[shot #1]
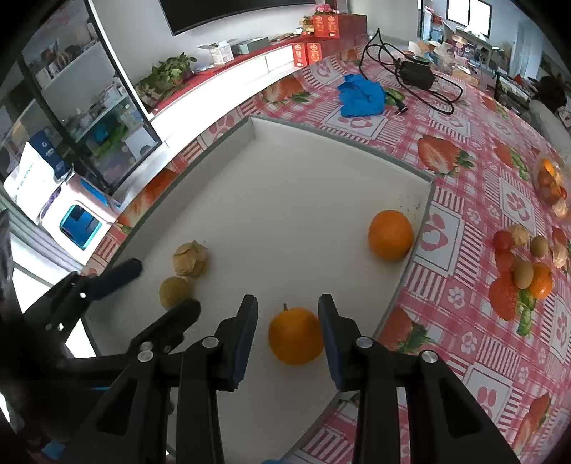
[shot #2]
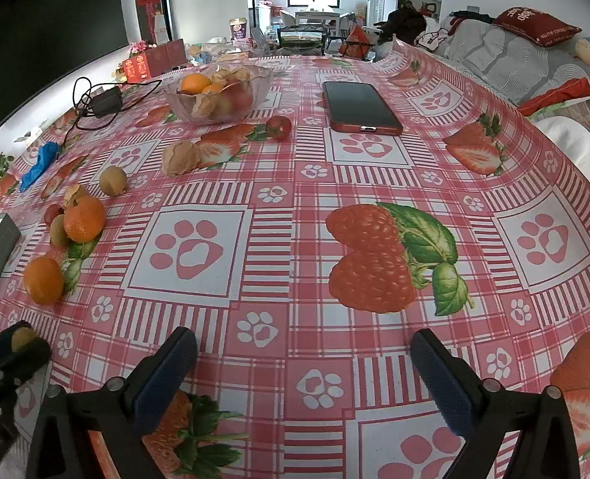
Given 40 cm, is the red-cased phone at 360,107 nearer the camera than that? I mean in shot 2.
Yep.
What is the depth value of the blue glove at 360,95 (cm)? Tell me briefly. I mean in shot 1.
26.1 cm from the camera.
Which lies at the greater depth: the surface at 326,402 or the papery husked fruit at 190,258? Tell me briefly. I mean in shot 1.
The papery husked fruit at 190,258, I'd say.
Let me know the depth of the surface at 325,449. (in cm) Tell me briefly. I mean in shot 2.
Approximately 7.8 cm.
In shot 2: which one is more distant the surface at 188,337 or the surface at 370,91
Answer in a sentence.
The surface at 370,91 sits farther back.
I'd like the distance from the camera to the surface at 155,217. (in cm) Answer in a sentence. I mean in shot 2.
It's 16.3 cm away.
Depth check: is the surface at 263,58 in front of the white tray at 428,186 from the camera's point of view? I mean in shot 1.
Nope.
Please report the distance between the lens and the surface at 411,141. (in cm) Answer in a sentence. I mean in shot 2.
The surface at 411,141 sits about 22.4 cm away.
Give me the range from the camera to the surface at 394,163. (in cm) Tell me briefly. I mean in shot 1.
About 16.6 cm.
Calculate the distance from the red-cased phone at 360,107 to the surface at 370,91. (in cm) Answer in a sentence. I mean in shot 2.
I get 7.2 cm.
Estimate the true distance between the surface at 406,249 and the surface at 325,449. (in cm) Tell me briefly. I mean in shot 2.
11.4 cm
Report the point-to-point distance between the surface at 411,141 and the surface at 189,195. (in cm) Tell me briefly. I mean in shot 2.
Close to 20.9 cm.
